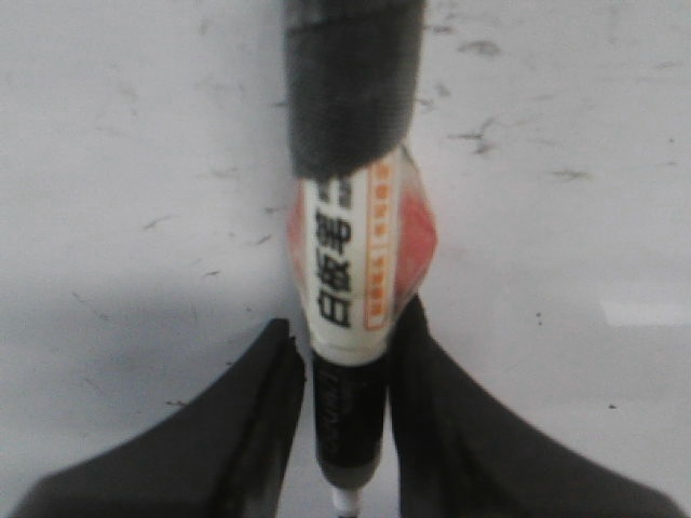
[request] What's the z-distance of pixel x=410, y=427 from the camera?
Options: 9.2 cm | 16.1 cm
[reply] 9.2 cm
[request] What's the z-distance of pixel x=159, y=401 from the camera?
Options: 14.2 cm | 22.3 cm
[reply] 14.2 cm
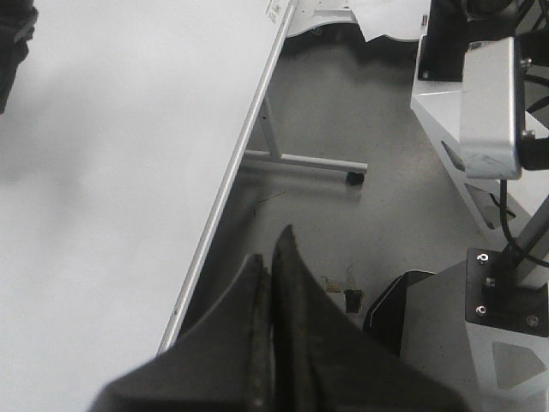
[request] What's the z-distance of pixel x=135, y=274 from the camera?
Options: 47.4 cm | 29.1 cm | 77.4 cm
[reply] 47.4 cm
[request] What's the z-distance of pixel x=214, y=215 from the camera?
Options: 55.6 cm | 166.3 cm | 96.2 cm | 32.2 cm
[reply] 55.6 cm
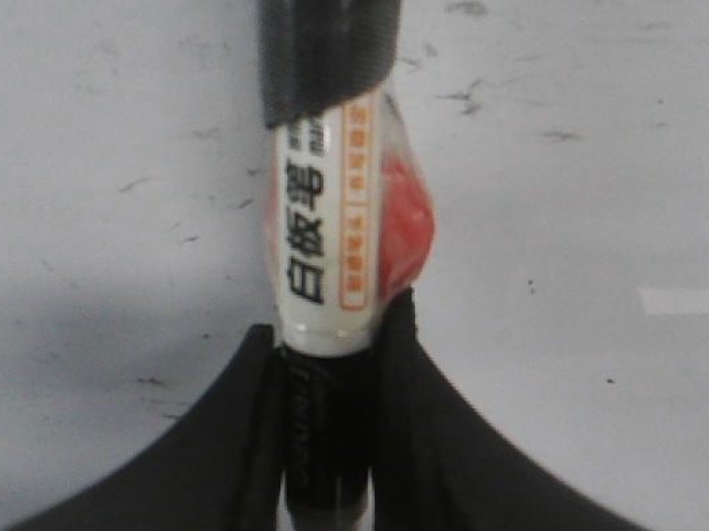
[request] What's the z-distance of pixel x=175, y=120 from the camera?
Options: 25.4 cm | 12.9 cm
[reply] 12.9 cm
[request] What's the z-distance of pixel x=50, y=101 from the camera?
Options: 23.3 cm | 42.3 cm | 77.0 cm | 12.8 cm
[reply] 12.8 cm
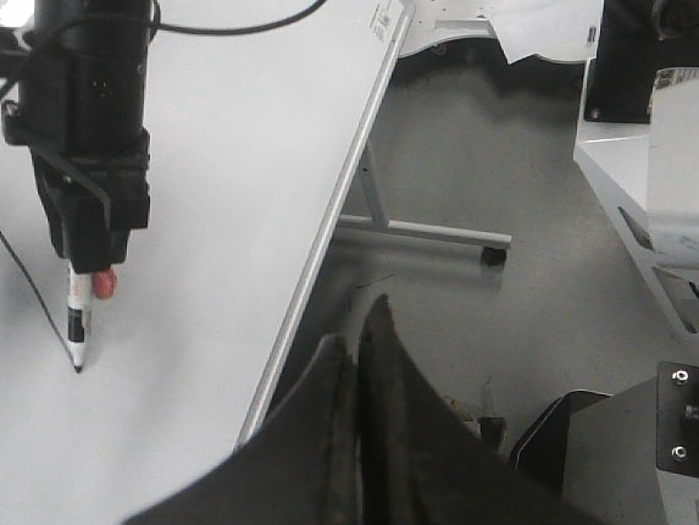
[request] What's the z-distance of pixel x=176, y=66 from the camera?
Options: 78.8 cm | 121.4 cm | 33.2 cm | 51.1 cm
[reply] 51.1 cm
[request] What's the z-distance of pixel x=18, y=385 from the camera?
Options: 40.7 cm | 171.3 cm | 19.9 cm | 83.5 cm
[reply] 40.7 cm
